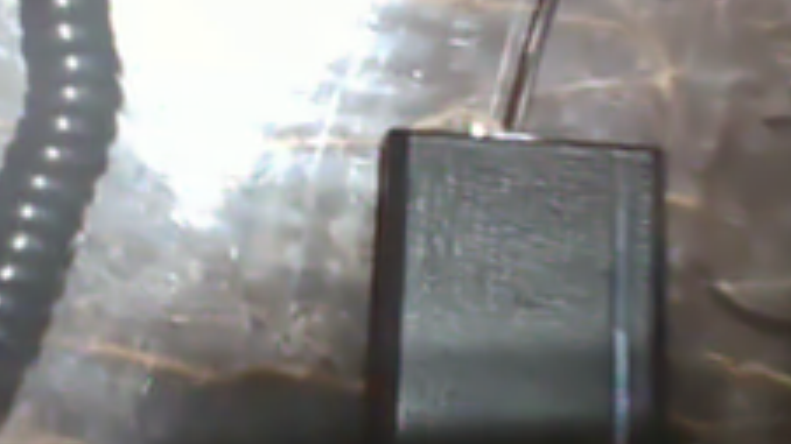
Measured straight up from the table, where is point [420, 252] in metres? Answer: ~0.020 m.
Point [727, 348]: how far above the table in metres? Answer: ~0.000 m.
